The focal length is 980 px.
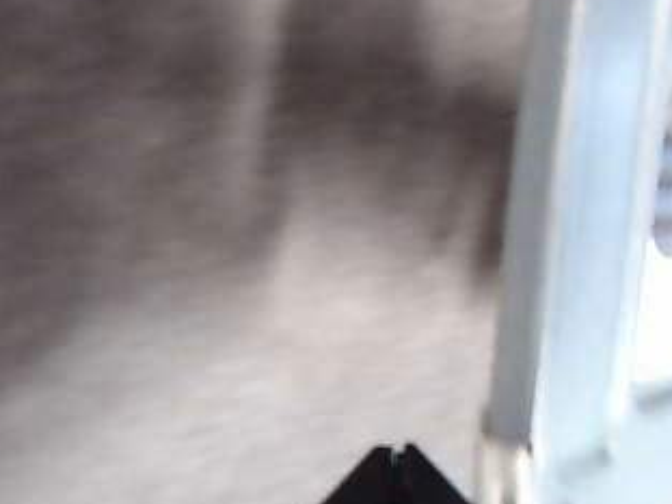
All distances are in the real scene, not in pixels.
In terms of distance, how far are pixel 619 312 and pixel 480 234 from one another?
0.047 metres

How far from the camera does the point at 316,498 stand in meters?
0.174

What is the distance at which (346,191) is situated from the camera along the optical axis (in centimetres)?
16.0

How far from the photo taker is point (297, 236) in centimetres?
15.3

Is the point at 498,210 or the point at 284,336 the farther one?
the point at 498,210

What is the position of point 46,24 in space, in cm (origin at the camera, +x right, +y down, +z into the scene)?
(-3.2, -2.5, 11.2)

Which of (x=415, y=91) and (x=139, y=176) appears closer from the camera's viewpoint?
(x=139, y=176)

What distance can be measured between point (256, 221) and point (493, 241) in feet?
0.239

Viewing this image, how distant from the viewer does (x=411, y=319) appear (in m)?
0.184

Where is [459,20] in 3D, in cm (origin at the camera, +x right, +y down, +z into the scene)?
(2.2, -4.1, 17.4)

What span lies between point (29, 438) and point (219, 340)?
32mm

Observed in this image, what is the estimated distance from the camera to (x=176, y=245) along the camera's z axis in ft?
0.440

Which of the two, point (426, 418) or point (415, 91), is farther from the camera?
point (426, 418)

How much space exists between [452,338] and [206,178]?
0.080 meters

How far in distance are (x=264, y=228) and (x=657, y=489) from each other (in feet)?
0.291

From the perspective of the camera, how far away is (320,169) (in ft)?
0.504

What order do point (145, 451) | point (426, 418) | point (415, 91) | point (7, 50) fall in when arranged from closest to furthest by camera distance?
point (7, 50), point (145, 451), point (415, 91), point (426, 418)

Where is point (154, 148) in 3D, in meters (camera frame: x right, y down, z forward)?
(-0.023, -0.013, 0.127)

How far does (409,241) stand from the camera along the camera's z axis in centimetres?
17.7

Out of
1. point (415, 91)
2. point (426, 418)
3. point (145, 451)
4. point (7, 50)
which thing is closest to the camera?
point (7, 50)

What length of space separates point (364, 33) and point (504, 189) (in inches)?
2.34

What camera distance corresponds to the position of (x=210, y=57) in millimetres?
131

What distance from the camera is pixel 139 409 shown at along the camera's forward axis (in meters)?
0.136
